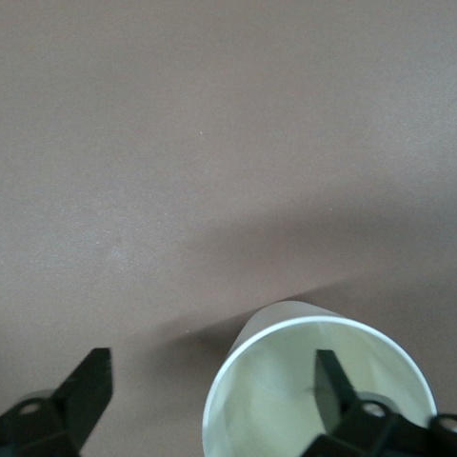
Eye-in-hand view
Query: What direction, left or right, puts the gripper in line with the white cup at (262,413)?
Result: right
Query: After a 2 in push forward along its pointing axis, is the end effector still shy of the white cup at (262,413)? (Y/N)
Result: N.
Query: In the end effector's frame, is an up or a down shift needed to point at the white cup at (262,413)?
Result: Down.
